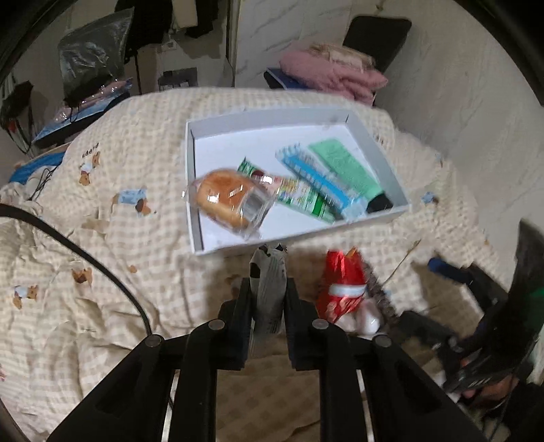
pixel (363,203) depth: 21.9 cm
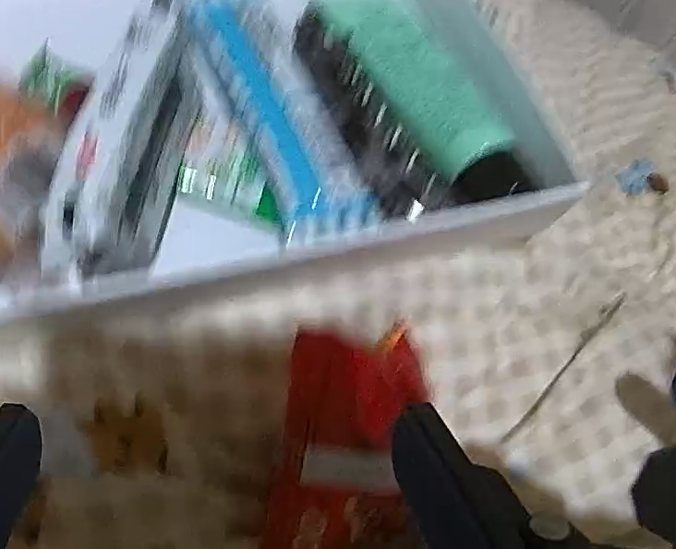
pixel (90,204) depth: 13.7 cm
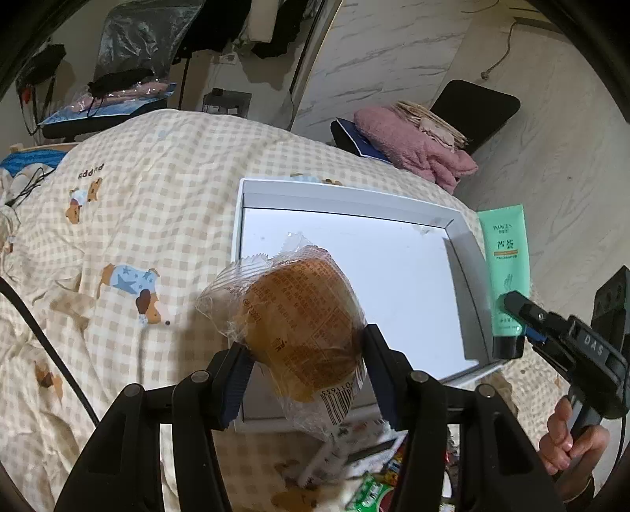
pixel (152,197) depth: 19.2 cm
